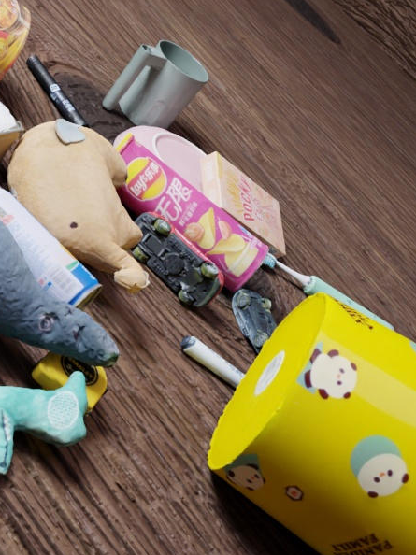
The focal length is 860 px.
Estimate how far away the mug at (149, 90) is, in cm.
116.3
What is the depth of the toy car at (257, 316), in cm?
95.7
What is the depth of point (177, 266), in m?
0.908
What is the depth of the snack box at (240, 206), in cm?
109.1
